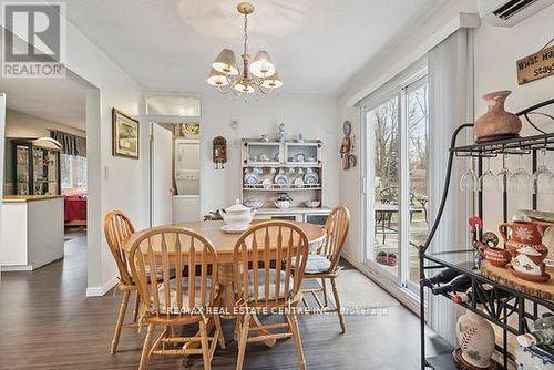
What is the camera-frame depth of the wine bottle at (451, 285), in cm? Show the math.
Opposite edges: (435, 294), (469, 276)
Real size parallel to the image plane ≈ 19.6 cm
Size in the image = √((469 − 435)² + (294 − 276)²) = 38 px
Focal length ≈ 300 px
Depth = focal length × real size / size in the image = 300 × 19.6 / 38 = 154.7 cm
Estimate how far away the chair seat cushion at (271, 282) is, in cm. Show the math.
Opposite edges: (248, 284), (293, 284)
Real size parallel to the image plane ≈ 28.2 cm
Size in the image = 293 − 248 = 45 px
Depth = focal length × real size / size in the image = 300 × 28.2 / 45 = 188.0 cm
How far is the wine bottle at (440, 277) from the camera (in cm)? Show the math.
Opposite edges: (424, 285), (458, 271)
Real size parallel to the image plane ≈ 19.6 cm
Size in the image = √((458 − 424)² + (285 − 271)²) = 37 px
Depth = focal length × real size / size in the image = 300 × 19.6 / 37 = 158.9 cm
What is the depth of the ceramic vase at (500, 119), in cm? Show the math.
Opposite edges: (497, 91), (497, 139)
Real size parallel to the image plane ≈ 22.2 cm
Size in the image = 139 − 91 = 48 px
Depth = focal length × real size / size in the image = 300 × 22.2 / 48 = 138.8 cm
